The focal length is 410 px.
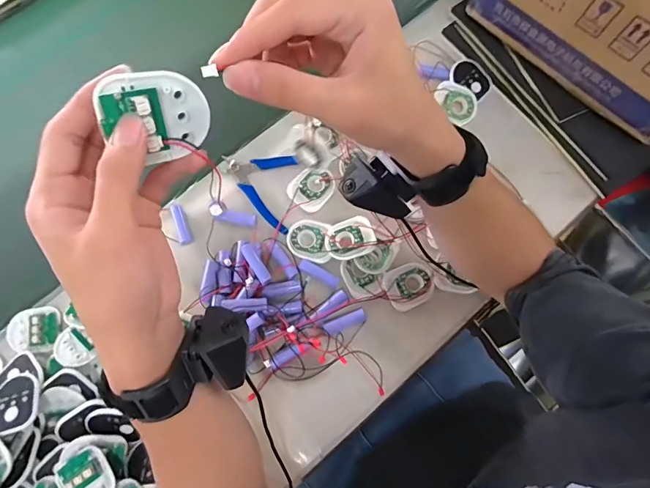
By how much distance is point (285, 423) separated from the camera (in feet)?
1.469

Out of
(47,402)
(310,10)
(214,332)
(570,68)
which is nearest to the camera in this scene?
(310,10)

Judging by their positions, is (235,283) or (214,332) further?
(235,283)

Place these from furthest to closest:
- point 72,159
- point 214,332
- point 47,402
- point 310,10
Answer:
point 47,402 > point 214,332 > point 72,159 > point 310,10

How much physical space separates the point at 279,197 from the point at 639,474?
0.413 metres

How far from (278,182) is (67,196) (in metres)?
0.307

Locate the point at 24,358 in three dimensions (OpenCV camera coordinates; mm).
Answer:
(-330, 126, 450)

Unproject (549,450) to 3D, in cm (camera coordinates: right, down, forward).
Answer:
(23.5, 21.6, 43.0)

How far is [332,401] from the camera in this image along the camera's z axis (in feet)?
1.478

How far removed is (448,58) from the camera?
0.544 m

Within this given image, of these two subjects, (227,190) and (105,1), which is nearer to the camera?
(227,190)

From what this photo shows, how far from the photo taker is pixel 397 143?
24.3cm

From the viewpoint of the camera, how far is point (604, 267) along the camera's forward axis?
1000mm

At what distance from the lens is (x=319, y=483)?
22.68 inches

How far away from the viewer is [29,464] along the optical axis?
40.6 cm

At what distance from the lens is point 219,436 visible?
0.349 m

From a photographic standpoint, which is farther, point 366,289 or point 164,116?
point 366,289

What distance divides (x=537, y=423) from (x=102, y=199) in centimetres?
48.8

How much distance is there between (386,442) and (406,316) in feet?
0.652

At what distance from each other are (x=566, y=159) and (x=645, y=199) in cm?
95.6

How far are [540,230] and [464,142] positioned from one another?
153 millimetres

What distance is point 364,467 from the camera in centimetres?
54.9

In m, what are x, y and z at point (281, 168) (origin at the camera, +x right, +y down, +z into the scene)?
(-0.054, -0.094, 0.511)
